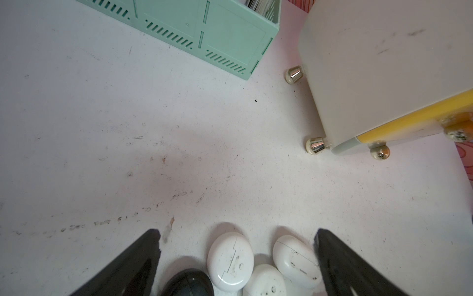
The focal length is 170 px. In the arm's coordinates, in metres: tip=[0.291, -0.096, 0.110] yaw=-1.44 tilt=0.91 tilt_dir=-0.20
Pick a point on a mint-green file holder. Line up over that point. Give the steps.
Mint-green file holder: at (217, 30)
Where the gripper would land: (202, 228)
Gap right in the image ≈ -0.009 m, ignoring height (the point only appears right of the landing spot because of the viewpoint)
Gap up in the image ≈ 0.210 m
Image right, in the arm's axes = (cos(yaw), sin(yaw)) = (cos(-1.44), sin(-1.44)) = (0.130, -0.991)
Image up, in the arm's axes = (-sin(yaw), cos(yaw)) = (0.991, 0.130)
Move = gap right × image right + gap up × image up = -0.009 × (0.130, -0.991) + 0.210 × (0.991, 0.130) = (0.207, 0.036) m
Goal = tip + move = (0.291, -0.096) + (0.207, 0.036) = (0.498, -0.060) m
Distance to move = √(0.207² + 0.036²) = 0.210 m
Lined up already (within 0.02 m)? 0.210 ≥ 0.02, so no
